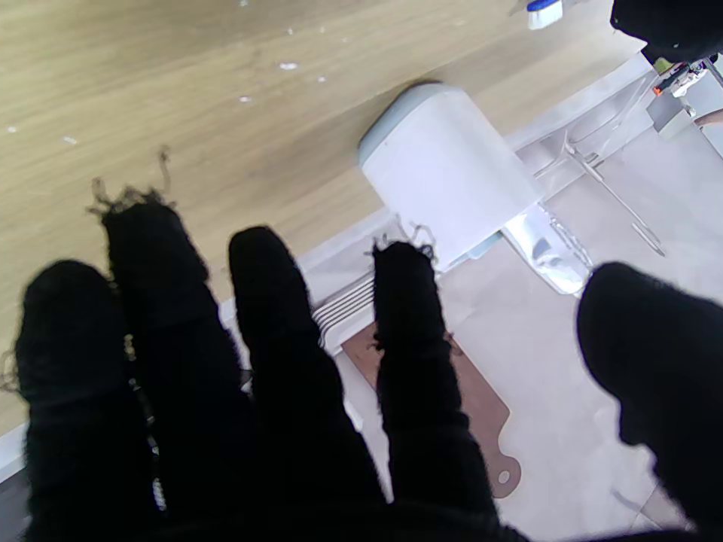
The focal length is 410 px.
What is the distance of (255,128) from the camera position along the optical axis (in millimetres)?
211

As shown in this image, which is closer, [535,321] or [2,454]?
[2,454]

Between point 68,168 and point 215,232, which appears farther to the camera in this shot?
point 215,232

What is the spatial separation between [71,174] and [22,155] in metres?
0.02

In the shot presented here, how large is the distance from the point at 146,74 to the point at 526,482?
0.70 m

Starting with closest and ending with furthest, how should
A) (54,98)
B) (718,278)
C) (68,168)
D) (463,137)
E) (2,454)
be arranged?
1. (54,98)
2. (68,168)
3. (463,137)
4. (2,454)
5. (718,278)

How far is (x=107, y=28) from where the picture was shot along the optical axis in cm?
11.9

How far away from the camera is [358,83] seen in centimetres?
23.5

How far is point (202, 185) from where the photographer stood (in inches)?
8.88

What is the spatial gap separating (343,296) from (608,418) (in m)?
0.50

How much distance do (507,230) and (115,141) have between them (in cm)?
27.0

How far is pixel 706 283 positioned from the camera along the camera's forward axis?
814 millimetres

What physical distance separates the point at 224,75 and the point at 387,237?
0.46 m

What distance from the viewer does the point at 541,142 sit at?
0.79 meters

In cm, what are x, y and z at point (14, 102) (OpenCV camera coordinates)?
(-10.3, -5.0, 11.9)

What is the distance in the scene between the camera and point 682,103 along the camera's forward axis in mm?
949

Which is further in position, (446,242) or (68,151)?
(446,242)

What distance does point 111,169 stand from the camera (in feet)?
0.56

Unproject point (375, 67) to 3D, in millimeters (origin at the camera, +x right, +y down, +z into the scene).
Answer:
(8, -114, 232)

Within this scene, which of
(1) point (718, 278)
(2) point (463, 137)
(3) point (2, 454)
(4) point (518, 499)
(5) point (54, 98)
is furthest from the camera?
(1) point (718, 278)

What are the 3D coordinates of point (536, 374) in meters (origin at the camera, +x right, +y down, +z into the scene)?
(0.290, 0.172, 0.684)

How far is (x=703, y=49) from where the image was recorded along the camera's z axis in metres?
0.32

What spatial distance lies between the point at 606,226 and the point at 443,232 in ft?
2.16
